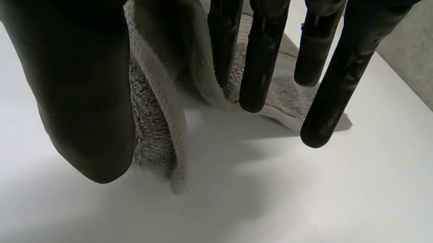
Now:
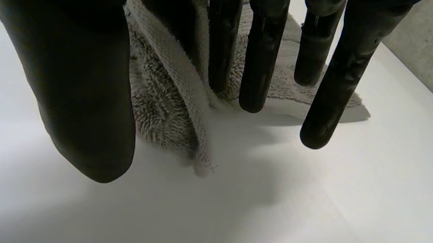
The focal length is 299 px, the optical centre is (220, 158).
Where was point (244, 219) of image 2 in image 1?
[230, 235]
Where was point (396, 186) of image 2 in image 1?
[379, 196]
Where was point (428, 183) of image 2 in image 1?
[410, 191]
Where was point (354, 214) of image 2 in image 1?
[336, 226]
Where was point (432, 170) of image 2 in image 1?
[416, 179]
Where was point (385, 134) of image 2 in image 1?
[370, 144]
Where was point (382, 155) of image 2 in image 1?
[367, 166]
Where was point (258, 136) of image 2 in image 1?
[246, 152]
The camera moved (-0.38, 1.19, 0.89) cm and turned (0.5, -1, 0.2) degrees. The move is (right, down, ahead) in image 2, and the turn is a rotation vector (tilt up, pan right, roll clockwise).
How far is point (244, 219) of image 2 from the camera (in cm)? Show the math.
Match in image 1: (230, 235)
Lens distortion: small
Without the rotation = (230, 235) rotated by (-0.5, 1, -0.2) degrees = (236, 238)
Shift in y = 238 - 219 = 19 px
Pixels from centre = 238 - 158 = 80 px
Depth = (focal length · move down - pixels from centre · move ahead) / shift = (299 · 1.19 - 80 · 0.89) / 19 = (355.81 - 71.2) / 19 = 284.61 / 19 = 15.0 cm
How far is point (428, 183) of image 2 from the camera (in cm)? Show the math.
Match in image 1: (410, 191)
Lens distortion: small
Without the rotation = (410, 191) rotated by (-0.5, 1, -0.2) degrees = (418, 193)
Shift in x = 418 - 428 = -10 px
Pixels from centre = 418 - 220 = 198 px
Depth = (focal length · move right - pixels from centre · move ahead) / shift = (299 · (-0.38) - 198 · 0.89) / (-10) = (-113.62 - 176.22) / (-10) = -289.84 / (-10) = 29.0 cm
